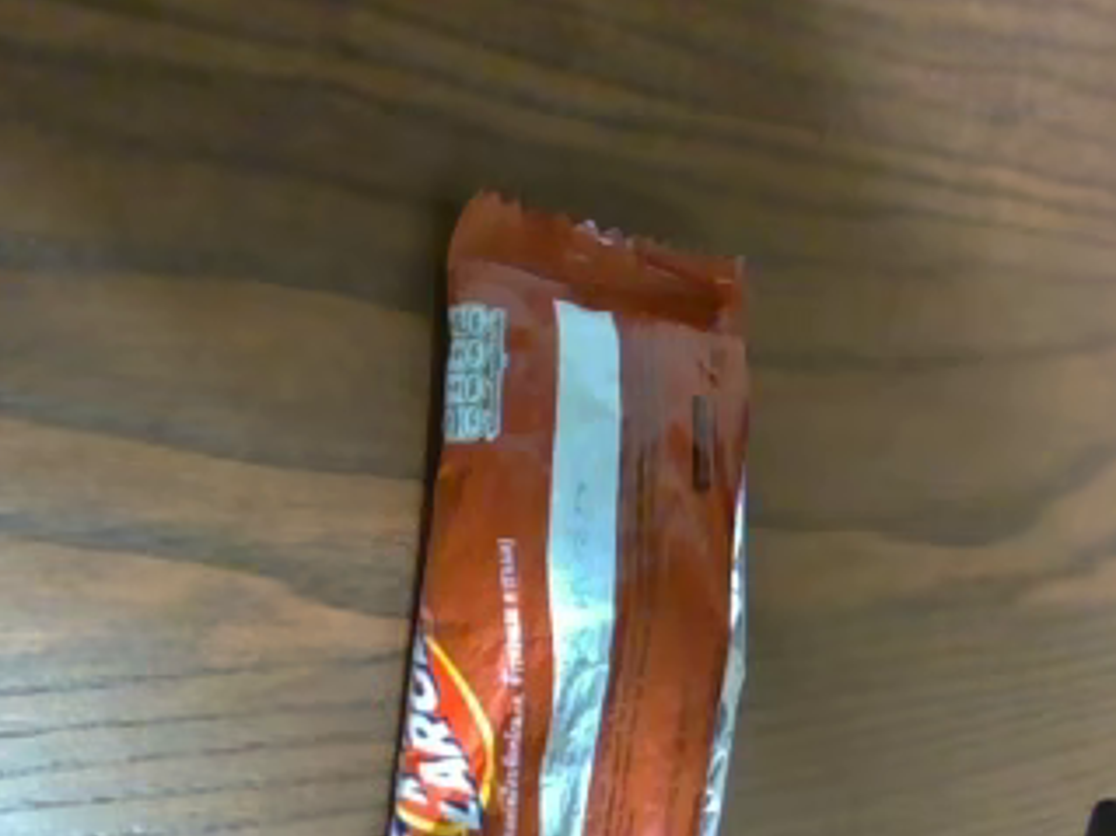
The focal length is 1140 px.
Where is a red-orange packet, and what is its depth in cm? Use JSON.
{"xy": [578, 638], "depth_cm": 15.2}
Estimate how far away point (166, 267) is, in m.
0.148
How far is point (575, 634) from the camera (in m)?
0.152
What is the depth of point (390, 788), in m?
0.178
